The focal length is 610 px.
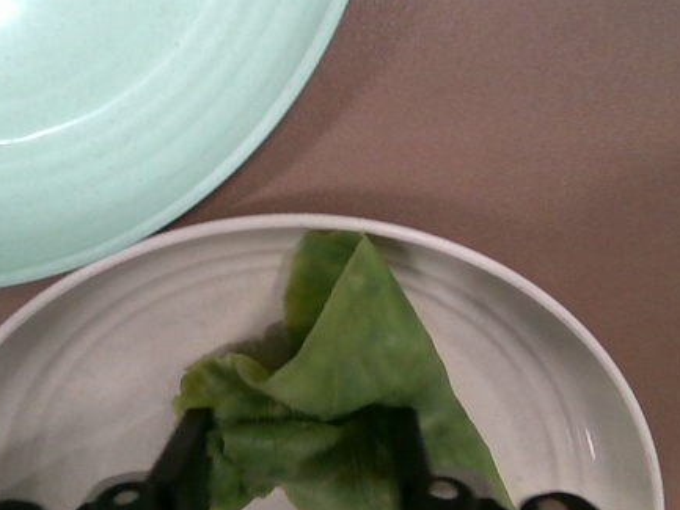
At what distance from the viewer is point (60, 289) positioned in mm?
132

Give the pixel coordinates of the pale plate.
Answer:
(55,385)

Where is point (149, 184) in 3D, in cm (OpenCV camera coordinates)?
(-4.2, -1.6, 13.2)

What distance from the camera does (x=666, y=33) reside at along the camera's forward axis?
0.149 m

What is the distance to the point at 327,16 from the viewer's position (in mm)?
116

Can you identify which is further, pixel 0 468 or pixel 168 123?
pixel 0 468

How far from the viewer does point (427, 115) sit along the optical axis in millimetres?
152

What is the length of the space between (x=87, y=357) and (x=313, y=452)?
0.202 ft

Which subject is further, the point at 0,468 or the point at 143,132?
the point at 0,468

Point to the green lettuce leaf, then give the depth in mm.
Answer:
(347, 385), 144 mm

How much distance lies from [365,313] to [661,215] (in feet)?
0.293

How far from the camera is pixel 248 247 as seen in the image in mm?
144

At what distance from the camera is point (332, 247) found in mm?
139

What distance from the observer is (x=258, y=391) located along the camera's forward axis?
6.07 inches

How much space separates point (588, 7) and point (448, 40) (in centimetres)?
3.6

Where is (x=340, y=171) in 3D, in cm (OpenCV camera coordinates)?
(0.0, -2.2, 15.5)

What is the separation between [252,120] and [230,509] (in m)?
0.101

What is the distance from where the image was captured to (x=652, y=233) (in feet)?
0.543
